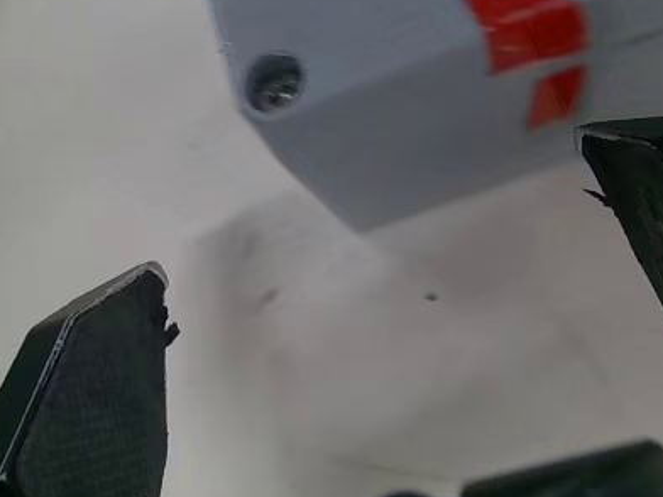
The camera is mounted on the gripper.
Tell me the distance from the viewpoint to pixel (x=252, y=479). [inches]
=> 4.5 inches
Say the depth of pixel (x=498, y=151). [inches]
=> 3.9 inches
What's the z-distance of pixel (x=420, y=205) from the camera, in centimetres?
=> 11.5 centimetres
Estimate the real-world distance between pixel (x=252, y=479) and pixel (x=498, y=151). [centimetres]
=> 6.7 centimetres
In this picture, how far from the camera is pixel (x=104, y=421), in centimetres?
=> 8.1 centimetres
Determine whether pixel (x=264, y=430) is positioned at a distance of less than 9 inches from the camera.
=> Yep
